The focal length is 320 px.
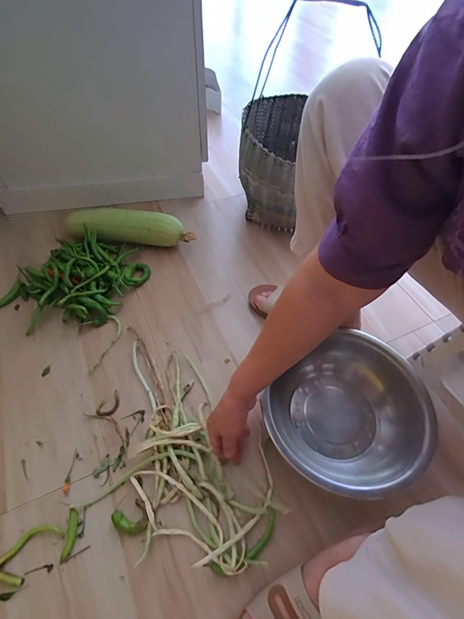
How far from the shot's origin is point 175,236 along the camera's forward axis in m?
0.790

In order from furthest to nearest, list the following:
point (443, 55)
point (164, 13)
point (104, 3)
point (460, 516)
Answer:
1. point (164, 13)
2. point (104, 3)
3. point (460, 516)
4. point (443, 55)

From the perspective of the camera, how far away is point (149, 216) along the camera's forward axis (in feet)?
2.539

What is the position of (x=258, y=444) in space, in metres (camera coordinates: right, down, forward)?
(0.045, 0.232, 0.545)

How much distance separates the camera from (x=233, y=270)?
2.612 feet

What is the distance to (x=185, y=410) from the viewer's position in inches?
23.29

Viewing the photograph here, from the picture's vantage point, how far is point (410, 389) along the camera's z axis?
54.4 centimetres

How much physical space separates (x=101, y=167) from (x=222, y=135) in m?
0.660

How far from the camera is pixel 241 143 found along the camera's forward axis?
28.83 inches

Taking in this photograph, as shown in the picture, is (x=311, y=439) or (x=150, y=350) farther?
(x=150, y=350)

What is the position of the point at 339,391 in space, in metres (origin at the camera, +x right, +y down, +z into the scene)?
(0.206, 0.158, 0.607)

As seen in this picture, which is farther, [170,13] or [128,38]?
[170,13]

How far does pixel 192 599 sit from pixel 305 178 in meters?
0.609

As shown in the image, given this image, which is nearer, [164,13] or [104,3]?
[104,3]

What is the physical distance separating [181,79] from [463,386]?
0.873m

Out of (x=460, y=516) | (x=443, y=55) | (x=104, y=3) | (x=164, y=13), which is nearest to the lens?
(x=443, y=55)

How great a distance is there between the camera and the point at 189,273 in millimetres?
777

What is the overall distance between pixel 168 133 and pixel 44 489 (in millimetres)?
761

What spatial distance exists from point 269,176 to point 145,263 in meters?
0.355

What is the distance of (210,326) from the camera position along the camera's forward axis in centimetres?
69.9

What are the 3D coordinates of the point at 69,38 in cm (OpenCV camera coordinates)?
(-18.8, -31.4, 36.6)

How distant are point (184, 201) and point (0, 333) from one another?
0.580m

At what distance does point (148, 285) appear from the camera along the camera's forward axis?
747 mm
